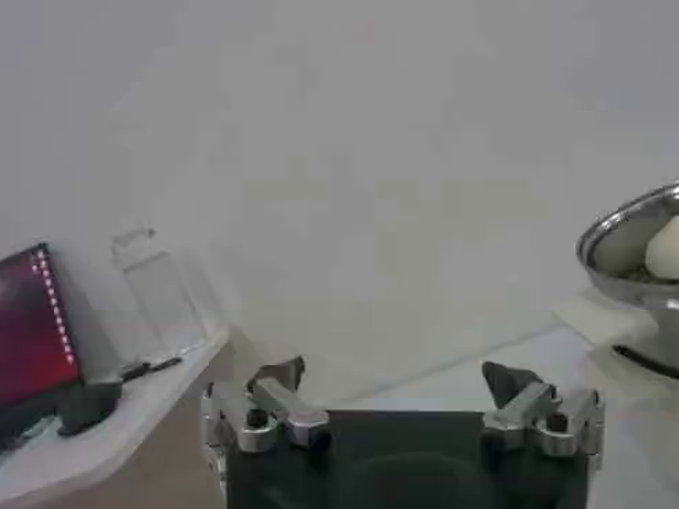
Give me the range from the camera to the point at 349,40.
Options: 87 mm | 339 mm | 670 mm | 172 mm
670 mm
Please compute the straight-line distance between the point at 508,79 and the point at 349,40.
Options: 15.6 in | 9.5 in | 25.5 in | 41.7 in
9.5 in
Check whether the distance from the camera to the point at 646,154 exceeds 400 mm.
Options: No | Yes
Yes
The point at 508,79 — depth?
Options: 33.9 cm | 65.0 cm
65.0 cm
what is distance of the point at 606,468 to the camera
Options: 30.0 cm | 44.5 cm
44.5 cm
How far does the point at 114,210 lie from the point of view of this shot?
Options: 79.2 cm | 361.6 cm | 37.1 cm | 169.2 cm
79.2 cm
